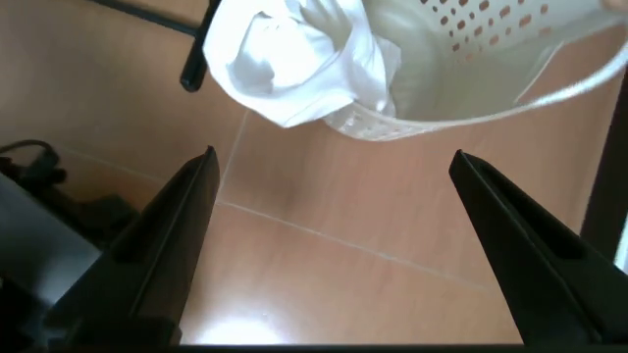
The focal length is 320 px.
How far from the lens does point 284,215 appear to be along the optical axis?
2.235 feet

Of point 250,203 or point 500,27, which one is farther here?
point 250,203

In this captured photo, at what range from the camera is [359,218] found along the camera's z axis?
27.19 inches

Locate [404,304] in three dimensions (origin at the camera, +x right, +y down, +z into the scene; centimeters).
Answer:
(19.9, 27.7, 68.4)

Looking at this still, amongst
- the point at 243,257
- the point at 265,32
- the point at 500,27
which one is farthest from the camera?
the point at 243,257

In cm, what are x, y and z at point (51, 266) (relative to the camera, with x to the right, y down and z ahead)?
(-34.1, 11.7, 40.5)

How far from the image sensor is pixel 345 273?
2.231 feet

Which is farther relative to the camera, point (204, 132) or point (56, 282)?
point (204, 132)

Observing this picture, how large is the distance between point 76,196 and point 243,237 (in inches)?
14.37

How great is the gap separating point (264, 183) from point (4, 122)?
0.566 metres

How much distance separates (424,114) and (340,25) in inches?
12.80

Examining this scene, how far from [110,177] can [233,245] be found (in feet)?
0.981

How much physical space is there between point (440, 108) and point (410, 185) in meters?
0.181

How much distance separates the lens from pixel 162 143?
678 mm

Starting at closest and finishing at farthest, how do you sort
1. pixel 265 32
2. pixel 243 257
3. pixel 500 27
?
pixel 265 32 < pixel 500 27 < pixel 243 257

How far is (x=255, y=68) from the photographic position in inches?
15.30

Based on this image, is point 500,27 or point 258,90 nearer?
point 258,90

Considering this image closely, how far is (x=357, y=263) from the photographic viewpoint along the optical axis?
683 mm

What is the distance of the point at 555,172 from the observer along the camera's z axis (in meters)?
0.721

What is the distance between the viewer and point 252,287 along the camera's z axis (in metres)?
0.664

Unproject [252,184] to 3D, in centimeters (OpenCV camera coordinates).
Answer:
(-13.0, 1.7, 68.3)

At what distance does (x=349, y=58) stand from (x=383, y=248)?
17.59 inches

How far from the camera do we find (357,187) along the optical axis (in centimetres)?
69.5
